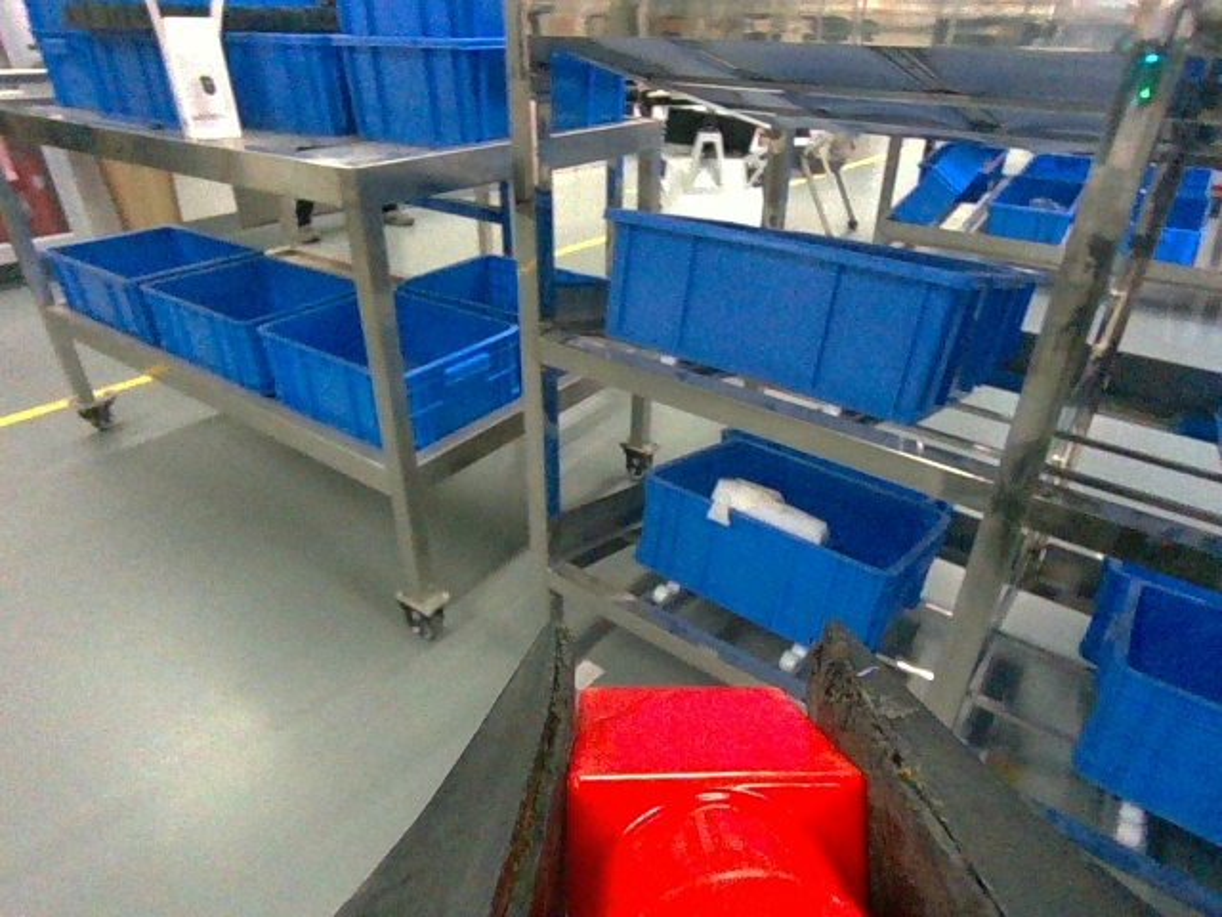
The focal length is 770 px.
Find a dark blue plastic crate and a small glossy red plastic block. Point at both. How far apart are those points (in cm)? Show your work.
Dark blue plastic crate: pixel (100, 272), depth: about 183.2 cm
Small glossy red plastic block: pixel (715, 807), depth: about 7.8 cm
Gap in the image plane: about 135.4 cm
Depth gap = 183.2 - 7.8 = 175.4 cm
Distance = sqrt(gap in the image plane^2 + depth gap^2) = sqrt(135.4^2 + 175.4^2) = 221.6 cm
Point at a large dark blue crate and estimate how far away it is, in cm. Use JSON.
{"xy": [787, 583], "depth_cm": 115.3}
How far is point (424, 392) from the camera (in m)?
1.369
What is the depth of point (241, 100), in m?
1.567
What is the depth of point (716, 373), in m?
1.037
